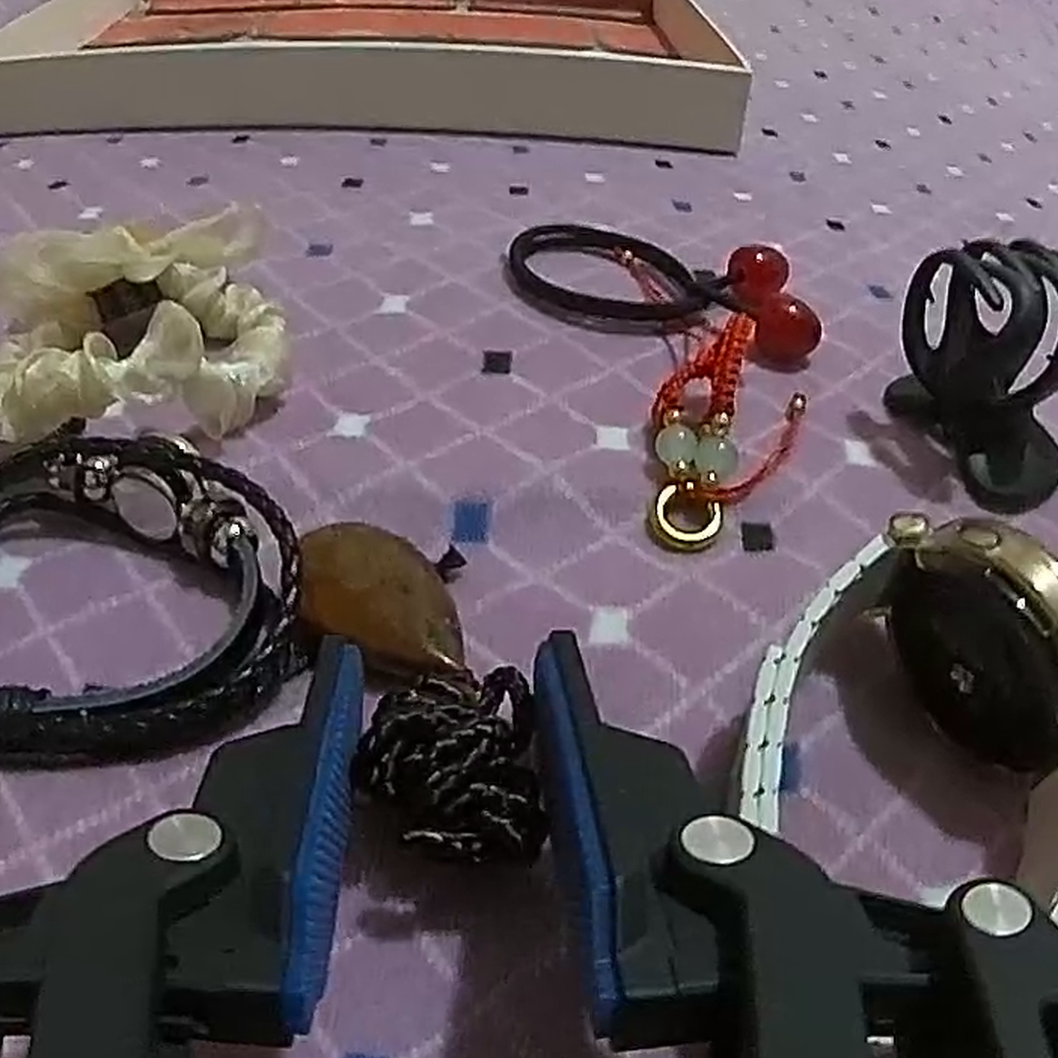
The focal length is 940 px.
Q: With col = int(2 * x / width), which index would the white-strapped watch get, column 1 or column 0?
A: column 1
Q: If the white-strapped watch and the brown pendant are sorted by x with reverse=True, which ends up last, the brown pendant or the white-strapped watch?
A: the brown pendant
